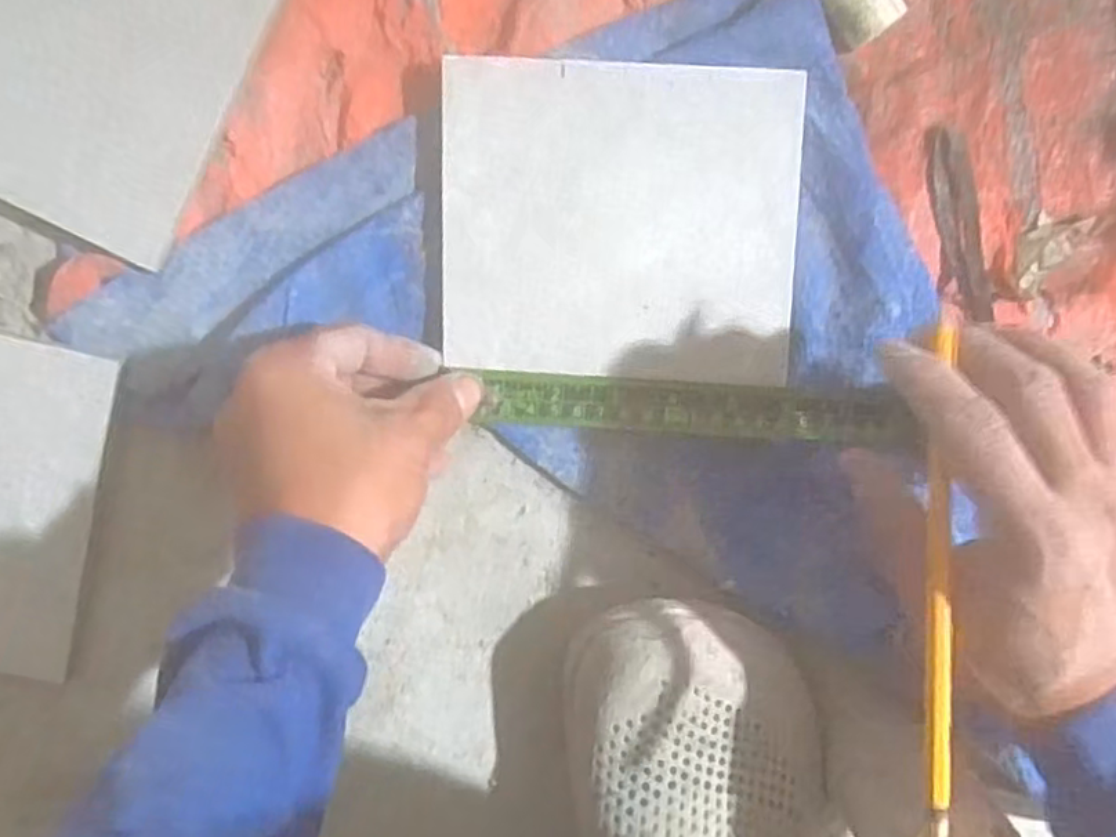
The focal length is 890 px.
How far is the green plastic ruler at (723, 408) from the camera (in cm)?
38.6
